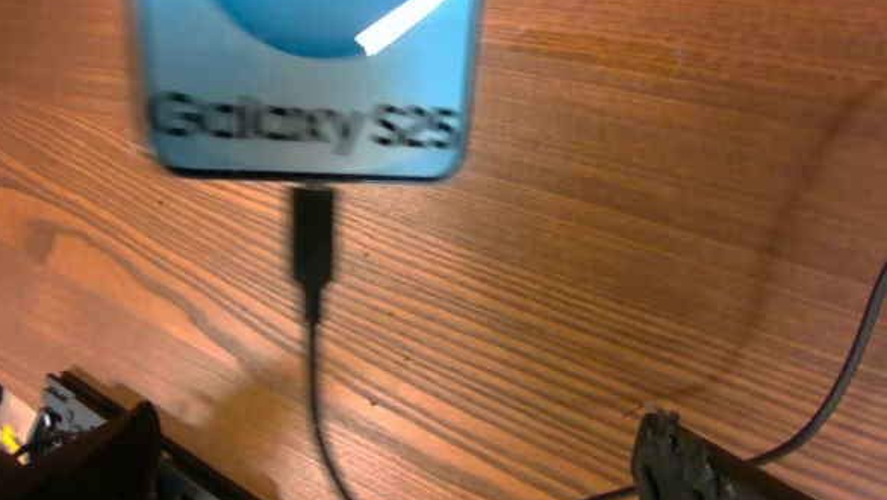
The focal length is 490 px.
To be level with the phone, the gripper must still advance 2.9 cm.
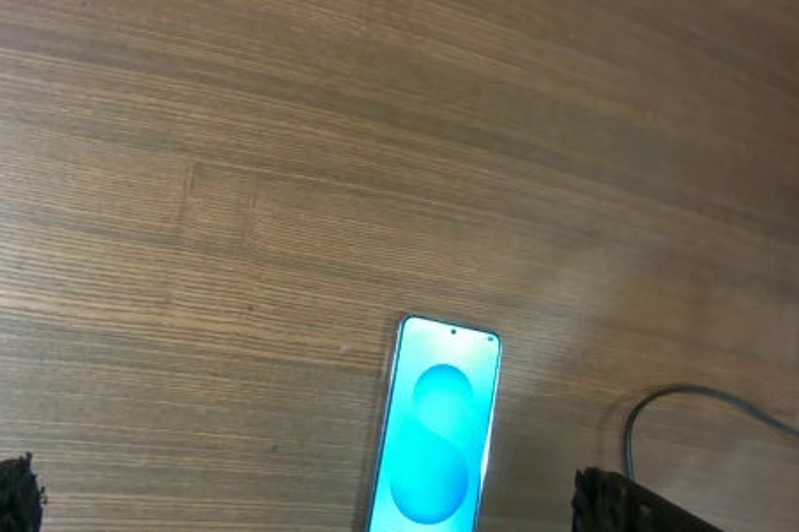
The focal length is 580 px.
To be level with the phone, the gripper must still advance 19.6 cm.
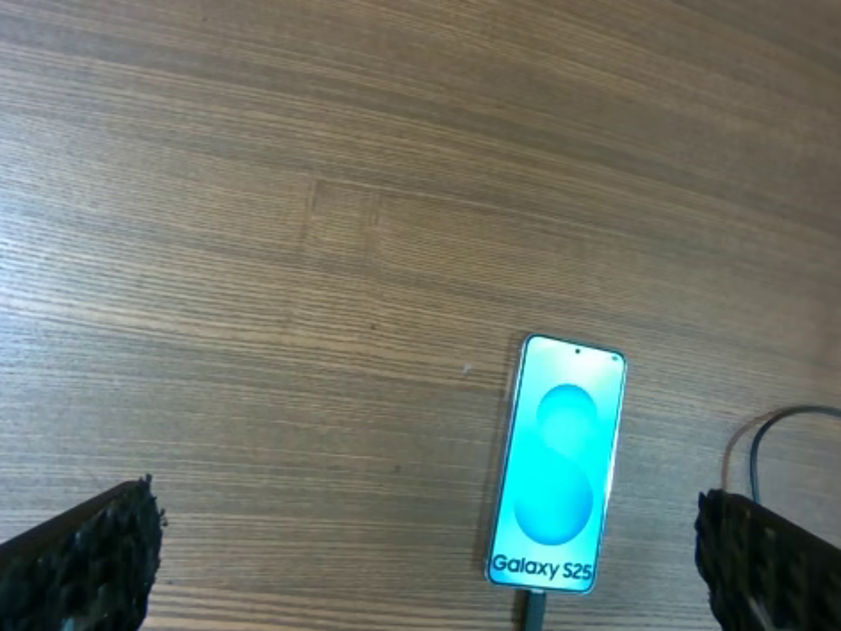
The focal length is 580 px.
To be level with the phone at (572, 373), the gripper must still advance 22.8 cm.
